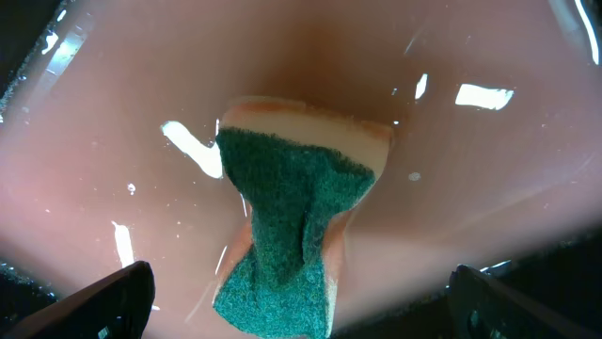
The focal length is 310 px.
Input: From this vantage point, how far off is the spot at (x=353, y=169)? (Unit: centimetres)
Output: 8.5 cm
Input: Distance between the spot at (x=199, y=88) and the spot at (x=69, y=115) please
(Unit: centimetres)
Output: 5.5 cm
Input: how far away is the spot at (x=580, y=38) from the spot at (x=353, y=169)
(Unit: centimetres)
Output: 7.1 cm
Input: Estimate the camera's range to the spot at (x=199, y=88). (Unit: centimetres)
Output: 10.3 cm
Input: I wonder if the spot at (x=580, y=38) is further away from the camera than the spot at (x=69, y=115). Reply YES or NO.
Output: NO
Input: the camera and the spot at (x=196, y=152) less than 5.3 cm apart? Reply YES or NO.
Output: NO
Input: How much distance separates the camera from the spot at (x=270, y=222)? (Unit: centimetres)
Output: 9.6 cm
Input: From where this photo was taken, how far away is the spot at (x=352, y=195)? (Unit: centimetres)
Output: 8.8 cm
